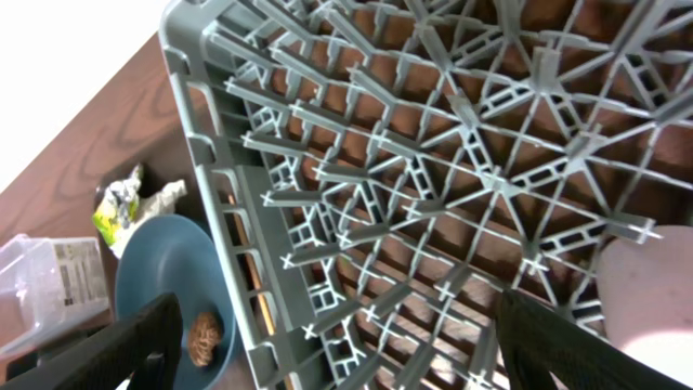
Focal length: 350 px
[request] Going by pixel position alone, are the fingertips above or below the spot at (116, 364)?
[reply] above
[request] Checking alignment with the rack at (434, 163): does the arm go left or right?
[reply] right
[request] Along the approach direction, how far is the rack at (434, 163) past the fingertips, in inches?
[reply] 8.3
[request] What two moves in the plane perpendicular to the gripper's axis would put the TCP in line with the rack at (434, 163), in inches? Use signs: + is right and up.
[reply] 3.0, -1.1
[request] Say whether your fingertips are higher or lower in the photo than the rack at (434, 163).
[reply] lower
